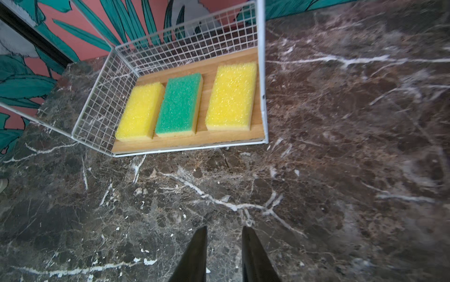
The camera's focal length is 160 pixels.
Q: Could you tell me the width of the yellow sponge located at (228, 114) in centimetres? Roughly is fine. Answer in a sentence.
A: To fit around the yellow sponge located at (228, 114), the fingers should spread 7 cm.
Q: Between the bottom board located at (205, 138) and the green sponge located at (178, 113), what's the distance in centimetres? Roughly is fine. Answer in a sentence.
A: distance from the bottom board located at (205, 138) to the green sponge located at (178, 113) is roughly 6 cm
